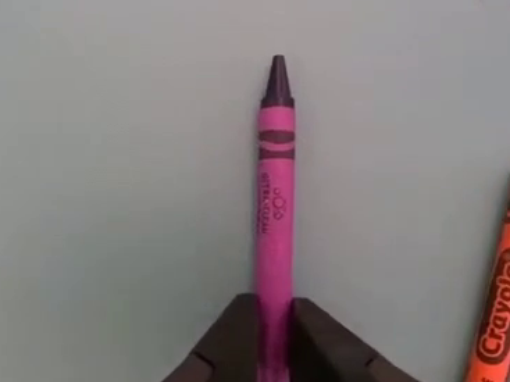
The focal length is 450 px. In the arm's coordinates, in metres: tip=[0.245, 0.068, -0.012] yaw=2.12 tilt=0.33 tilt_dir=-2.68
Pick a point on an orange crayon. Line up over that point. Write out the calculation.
Orange crayon: at (507, 302)
Spot straight below the gripper: (264, 312)
Offset right in the picture ≈ 0.060 m
Offset up in the picture ≈ 0.003 m
Picture right, in the arm's axes = (cos(yaw), sin(yaw)) = (cos(2.12), sin(2.12)) = (-0.522, 0.853)
Picture up, in the arm's axes = (-sin(yaw), cos(yaw)) = (-0.853, -0.522)
Move = offset right × picture right + offset up × picture up = 0.060 × (-0.522, 0.853) + 0.003 × (-0.853, -0.522) = (-0.034, 0.050) m
Goal = tip + move = (0.245, 0.068) + (-0.034, 0.050) = (0.211, 0.118) m
Length of the move = √((-0.034)² + 0.050²) = 0.060 m
Lined up to begin with (within 0.02 m)? 0.060 ≥ 0.02, so no
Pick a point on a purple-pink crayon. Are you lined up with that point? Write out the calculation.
Purple-pink crayon: at (275, 210)
Spot straight below the gripper: (264, 312)
Offset right in the picture ≈ 0.002 m
Offset up in the picture ≈ 0.026 m
Picture right, in the arm's axes = (cos(yaw), sin(yaw)) = (cos(2.12), sin(2.12)) = (-0.522, 0.853)
Picture up, in the arm's axes = (-sin(yaw), cos(yaw)) = (-0.853, -0.522)
Move = offset right × picture right + offset up × picture up = 0.002 × (-0.522, 0.853) + 0.026 × (-0.853, -0.522) = (-0.023, -0.012) m
Goal = tip + move = (0.245, 0.068) + (-0.023, -0.012) = (0.222, 0.056) m
Length of the move = √((-0.023)² + (-0.012)²) = 0.026 m
Lined up (within 0.02 m)? 0.026 ≥ 0.02, so no
